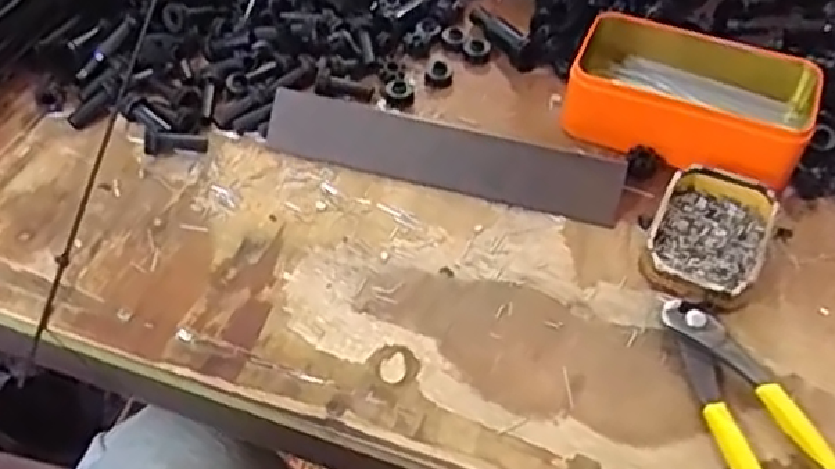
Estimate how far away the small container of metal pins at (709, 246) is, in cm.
47.6
